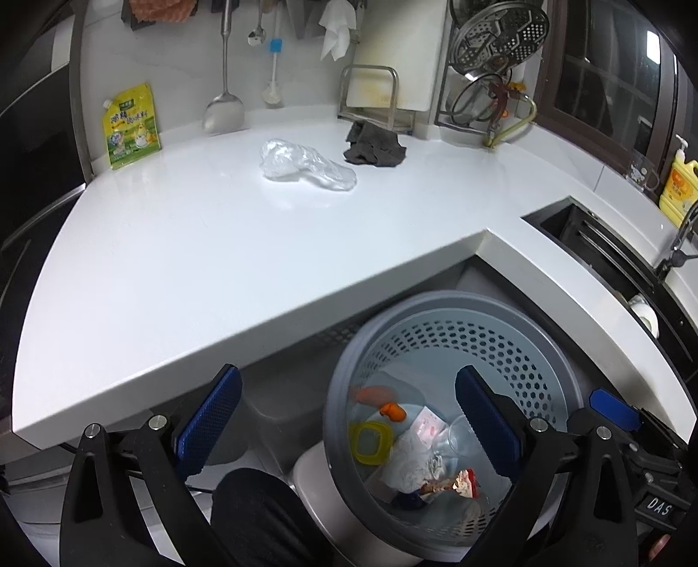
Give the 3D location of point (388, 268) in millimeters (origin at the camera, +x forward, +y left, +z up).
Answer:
(195, -29, 18)

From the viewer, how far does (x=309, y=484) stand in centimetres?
34.2

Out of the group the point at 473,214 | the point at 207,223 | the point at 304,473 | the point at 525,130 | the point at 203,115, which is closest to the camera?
the point at 207,223

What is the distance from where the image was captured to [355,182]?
11.79 inches

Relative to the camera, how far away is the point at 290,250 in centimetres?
19.8

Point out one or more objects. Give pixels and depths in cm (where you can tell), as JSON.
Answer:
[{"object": "yellow-green pouch", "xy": [131, 127]}, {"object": "clear cup", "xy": [456, 438]}, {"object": "ladle", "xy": [224, 109], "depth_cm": 42.9}, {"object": "crumpled clear plastic bag", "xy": [306, 166]}, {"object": "grey perforated trash basket", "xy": [541, 349], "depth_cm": 24.7}, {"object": "dark grey cloth", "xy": [375, 146], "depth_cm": 37.6}]

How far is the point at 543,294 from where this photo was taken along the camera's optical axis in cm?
22.8

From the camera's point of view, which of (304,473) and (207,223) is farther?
(304,473)

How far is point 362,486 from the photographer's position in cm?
14.7

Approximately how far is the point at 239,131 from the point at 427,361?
24.64 inches

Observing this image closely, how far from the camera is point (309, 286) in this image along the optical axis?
17.3 cm

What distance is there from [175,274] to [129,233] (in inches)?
4.41

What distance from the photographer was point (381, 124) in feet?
1.79

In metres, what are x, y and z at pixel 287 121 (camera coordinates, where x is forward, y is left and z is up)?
(0.589, 0.162, 0.452)

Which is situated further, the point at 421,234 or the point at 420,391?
the point at 420,391

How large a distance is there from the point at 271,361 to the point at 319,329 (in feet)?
0.18

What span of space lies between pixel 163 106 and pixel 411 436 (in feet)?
2.73

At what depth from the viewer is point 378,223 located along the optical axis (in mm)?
239
